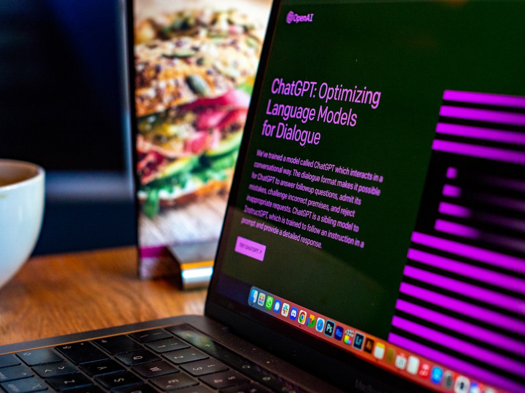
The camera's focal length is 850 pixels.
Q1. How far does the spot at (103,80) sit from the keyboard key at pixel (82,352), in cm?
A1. ~24.8 cm

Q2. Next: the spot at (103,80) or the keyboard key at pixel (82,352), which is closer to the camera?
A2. the keyboard key at pixel (82,352)

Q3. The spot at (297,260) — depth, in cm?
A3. ~41.0 cm

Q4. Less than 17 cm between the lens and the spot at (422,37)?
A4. no

